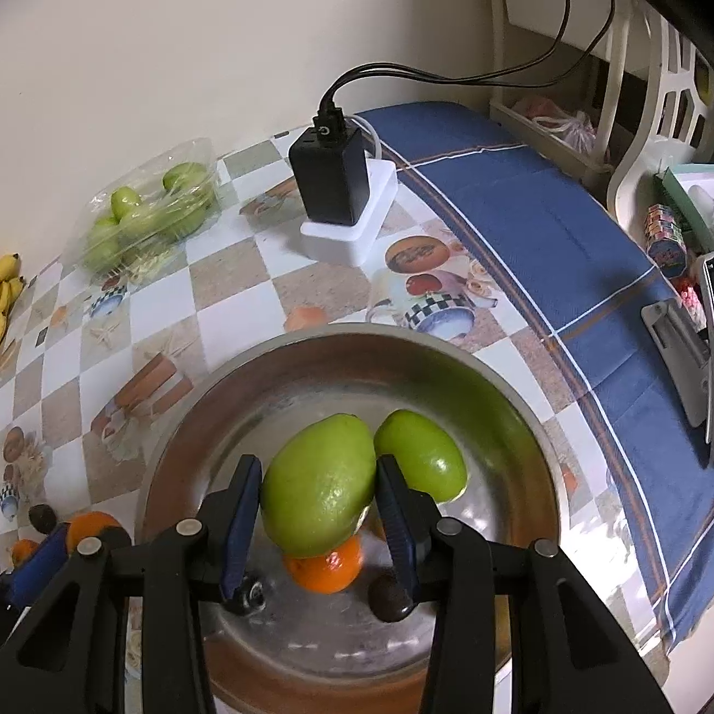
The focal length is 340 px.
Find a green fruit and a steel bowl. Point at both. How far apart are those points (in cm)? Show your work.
Green fruit: at (317, 489), depth ≈ 10.1 cm
Steel bowl: at (311, 653), depth ≈ 14.4 cm
Difference across the image ≈ 12.2 cm
Depth difference = 14.4 − 10.1 = 4.3 cm
Distance = √(difference across the image² + depth difference²) = √(12.2² + 4.3²) = 12.9 cm
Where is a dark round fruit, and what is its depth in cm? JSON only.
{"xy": [390, 603], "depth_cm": 13.4}
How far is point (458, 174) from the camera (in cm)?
27.0
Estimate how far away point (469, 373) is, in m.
0.16
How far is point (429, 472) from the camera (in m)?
0.15
